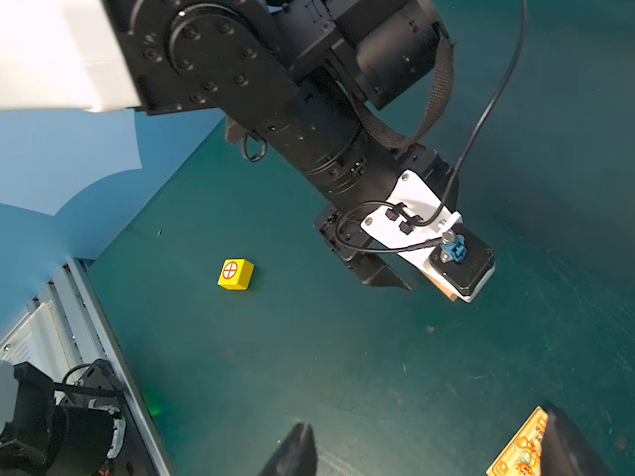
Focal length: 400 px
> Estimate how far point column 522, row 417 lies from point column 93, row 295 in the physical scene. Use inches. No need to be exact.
Around 24in.
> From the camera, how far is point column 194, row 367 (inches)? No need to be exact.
Around 20in.
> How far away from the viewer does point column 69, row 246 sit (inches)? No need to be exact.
Around 29in.
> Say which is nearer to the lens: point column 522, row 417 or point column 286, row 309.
Point column 522, row 417.
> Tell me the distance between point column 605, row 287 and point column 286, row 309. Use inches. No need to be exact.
Around 13in.
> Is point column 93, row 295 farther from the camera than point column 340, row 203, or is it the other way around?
Point column 93, row 295.
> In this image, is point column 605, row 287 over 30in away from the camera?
Nope.
